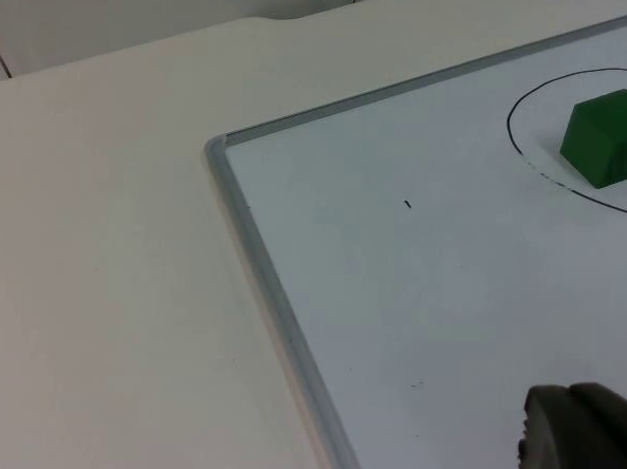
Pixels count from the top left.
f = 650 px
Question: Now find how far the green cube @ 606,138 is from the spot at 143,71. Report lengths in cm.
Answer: 45.8 centimeters

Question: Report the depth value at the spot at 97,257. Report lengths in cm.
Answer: 51.7 centimeters

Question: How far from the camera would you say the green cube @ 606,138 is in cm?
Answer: 48.7 centimeters

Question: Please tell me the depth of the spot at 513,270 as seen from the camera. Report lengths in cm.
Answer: 47.1 centimeters

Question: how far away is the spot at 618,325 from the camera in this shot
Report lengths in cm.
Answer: 43.3 centimeters

